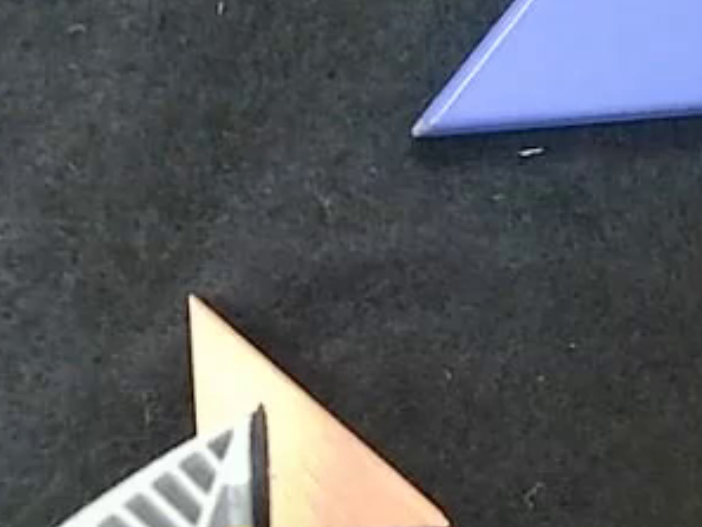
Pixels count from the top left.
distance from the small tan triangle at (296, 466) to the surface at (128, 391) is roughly 0.03 m
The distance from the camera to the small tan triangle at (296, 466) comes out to 0.15 m.
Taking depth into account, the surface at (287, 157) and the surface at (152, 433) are 0.04 m apart.
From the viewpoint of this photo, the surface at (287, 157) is 0.16 m away.
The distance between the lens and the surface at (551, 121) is 0.15 m.
